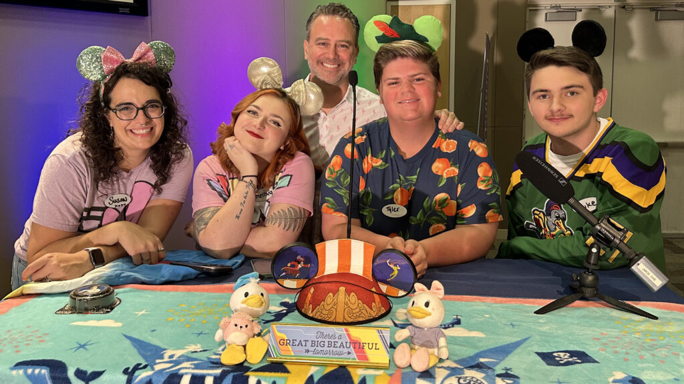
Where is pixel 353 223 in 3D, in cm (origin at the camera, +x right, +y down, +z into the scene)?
(4, 11, 175)

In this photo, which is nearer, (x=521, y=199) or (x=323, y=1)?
(x=521, y=199)

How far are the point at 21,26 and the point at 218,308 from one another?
1.92 m

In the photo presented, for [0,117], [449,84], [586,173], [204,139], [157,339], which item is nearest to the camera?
[157,339]

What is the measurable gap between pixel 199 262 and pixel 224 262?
78mm

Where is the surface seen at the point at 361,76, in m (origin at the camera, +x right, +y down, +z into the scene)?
(0.11, -0.67, 2.93)

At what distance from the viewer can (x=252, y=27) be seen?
2.80 metres

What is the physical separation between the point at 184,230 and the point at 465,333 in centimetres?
203

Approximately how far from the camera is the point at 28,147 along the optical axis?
95.3 inches

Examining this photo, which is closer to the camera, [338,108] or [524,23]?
[338,108]

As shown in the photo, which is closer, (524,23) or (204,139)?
(204,139)

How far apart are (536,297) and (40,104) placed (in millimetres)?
2342

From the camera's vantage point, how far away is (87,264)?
1489 millimetres

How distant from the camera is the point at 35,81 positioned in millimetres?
2406

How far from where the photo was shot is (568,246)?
5.16 feet

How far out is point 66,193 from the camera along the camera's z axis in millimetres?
1747

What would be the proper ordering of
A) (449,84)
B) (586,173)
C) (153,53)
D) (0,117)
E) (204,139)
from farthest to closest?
(449,84), (204,139), (0,117), (153,53), (586,173)

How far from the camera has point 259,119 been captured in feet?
6.13

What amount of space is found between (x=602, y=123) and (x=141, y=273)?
1563 millimetres

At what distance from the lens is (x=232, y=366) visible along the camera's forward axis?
94 cm

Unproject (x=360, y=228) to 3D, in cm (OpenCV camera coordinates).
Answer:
(6, 12, 171)

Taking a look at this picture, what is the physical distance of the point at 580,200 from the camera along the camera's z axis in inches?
65.7

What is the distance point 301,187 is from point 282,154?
159 mm
